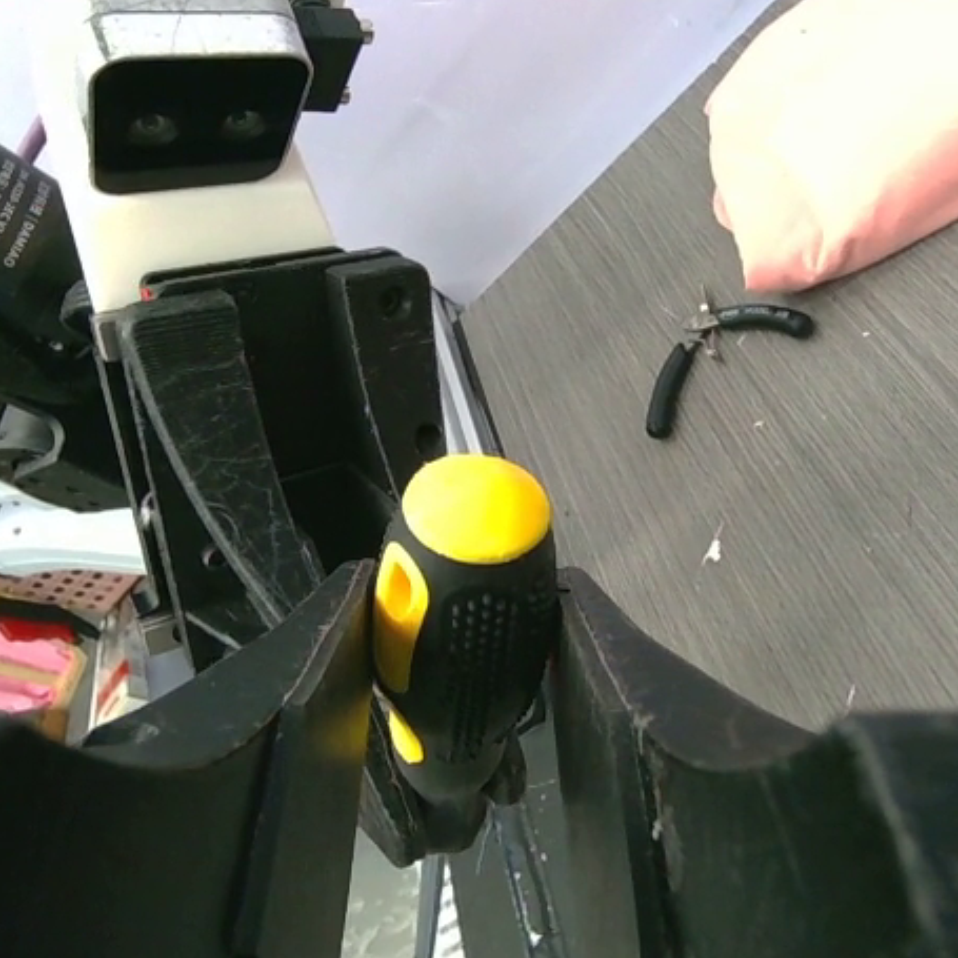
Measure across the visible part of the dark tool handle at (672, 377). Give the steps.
Real span ~ 5.8 cm
Edge pixels: (654, 436), (684, 342)
Span in pixels = sqrt((684 - 654)**2 + (436 - 342)**2) = 99 px
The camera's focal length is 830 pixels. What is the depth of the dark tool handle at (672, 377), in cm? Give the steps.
Distance = focal length * real span / span in pixels = 830 * 5.8 / 99 = 48.6 cm
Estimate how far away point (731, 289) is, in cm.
46.6
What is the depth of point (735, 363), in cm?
44.6
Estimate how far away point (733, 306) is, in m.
0.449
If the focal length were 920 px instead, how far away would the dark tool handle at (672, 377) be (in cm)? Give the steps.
Distance = focal length * real span / span in pixels = 920 * 5.8 / 99 = 53.9 cm
